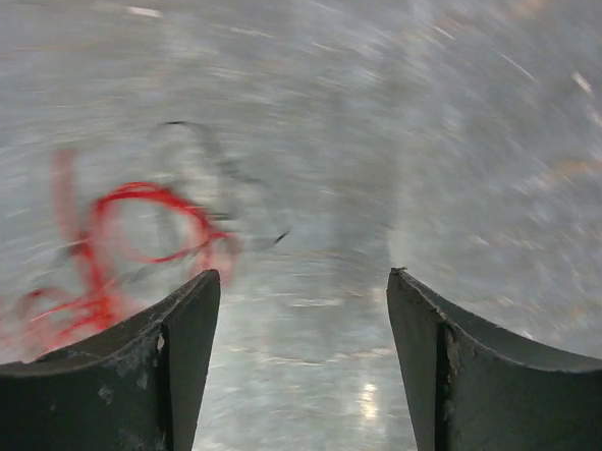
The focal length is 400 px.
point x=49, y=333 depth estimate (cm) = 27
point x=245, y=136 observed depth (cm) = 25
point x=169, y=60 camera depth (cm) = 25
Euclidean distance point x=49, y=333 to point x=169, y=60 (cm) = 20
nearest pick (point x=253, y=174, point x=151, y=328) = point x=151, y=328
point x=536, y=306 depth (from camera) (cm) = 24
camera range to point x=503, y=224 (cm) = 24
